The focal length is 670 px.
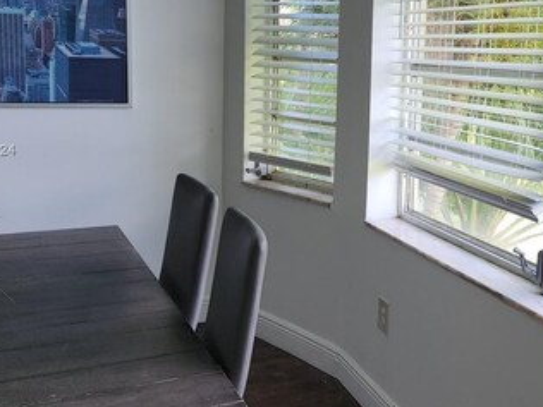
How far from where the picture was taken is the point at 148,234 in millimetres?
3281

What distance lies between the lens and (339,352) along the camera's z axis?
2.86 m

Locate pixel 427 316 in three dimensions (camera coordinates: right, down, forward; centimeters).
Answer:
(51, 37, 220)

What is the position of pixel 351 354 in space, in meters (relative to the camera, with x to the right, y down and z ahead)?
(0.33, 0.61, 2.77)

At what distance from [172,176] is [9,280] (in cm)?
137

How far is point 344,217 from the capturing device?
2.72m

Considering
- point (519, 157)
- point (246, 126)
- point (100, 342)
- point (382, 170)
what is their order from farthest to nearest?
point (246, 126), point (382, 170), point (519, 157), point (100, 342)

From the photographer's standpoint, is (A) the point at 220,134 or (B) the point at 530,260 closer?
(B) the point at 530,260

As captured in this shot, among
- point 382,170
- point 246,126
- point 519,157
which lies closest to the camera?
point 519,157

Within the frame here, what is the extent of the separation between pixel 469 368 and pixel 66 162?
1967 millimetres

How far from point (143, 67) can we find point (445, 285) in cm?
175

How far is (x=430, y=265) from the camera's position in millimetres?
2156

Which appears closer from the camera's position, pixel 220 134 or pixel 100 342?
pixel 100 342

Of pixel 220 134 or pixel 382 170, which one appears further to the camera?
pixel 220 134

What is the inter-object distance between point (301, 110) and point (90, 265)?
122 centimetres

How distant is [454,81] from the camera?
7.14 ft

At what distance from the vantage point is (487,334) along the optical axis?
1890 mm

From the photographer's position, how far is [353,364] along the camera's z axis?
108 inches

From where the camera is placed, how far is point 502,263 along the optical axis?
1.97 metres

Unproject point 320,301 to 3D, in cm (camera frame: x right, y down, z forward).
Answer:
(22, 42, 294)

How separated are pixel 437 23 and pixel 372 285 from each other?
101cm

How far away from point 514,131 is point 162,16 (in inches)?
71.7

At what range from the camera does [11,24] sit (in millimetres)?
2860
